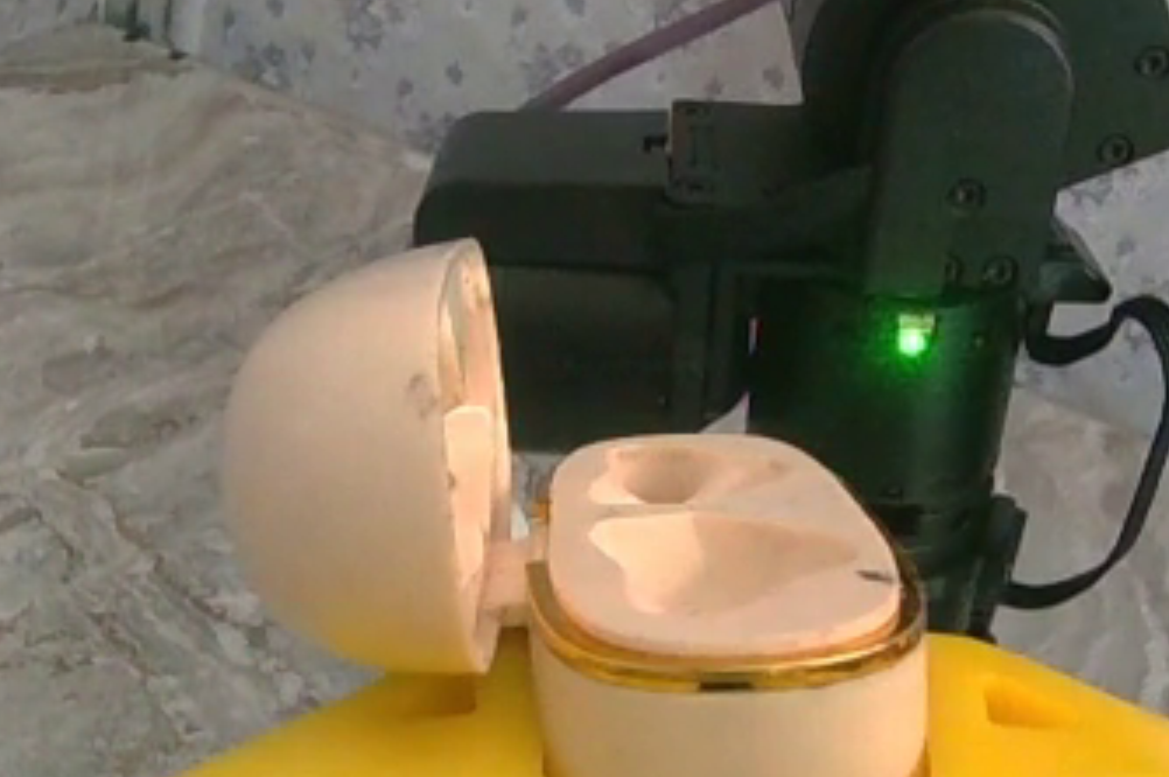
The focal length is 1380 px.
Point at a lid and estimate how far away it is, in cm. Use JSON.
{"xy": [369, 463], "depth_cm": 7.0}
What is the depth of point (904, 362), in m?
0.246
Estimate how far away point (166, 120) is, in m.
0.656
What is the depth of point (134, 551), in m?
0.413
